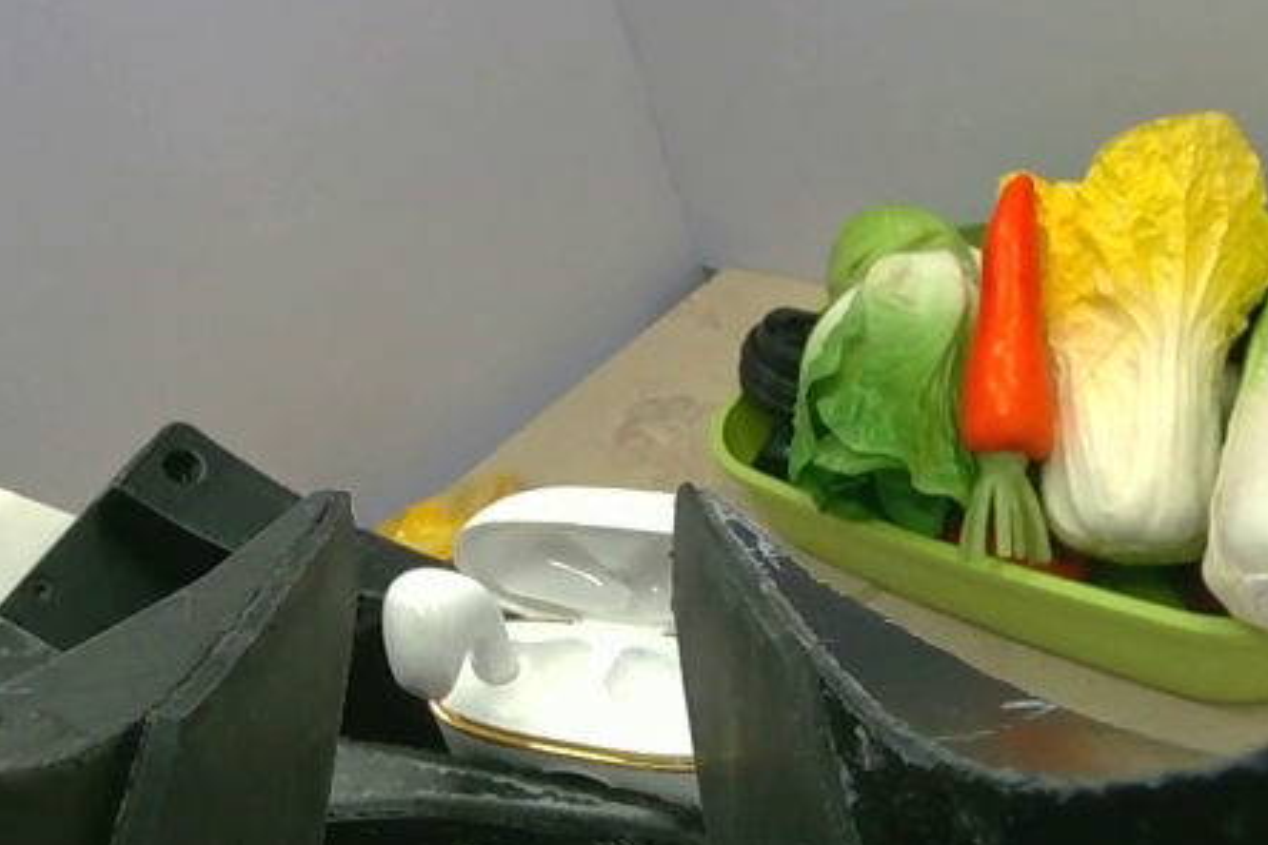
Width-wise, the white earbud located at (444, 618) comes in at 0.02 meters.
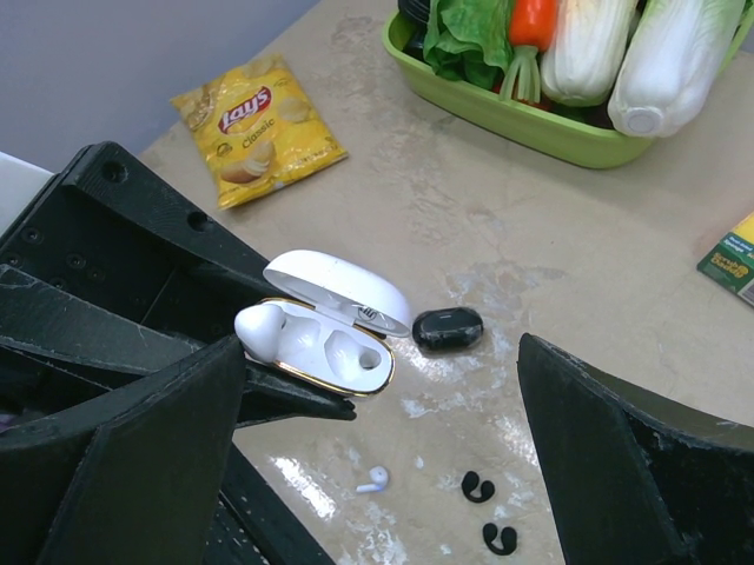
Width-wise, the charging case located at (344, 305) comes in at 0.04 meters.
